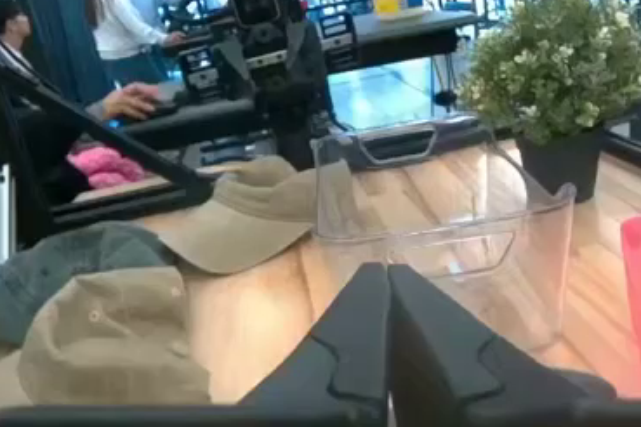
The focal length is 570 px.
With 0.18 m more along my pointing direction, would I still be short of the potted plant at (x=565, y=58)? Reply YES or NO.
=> YES
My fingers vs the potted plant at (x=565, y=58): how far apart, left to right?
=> 0.183 m to the right
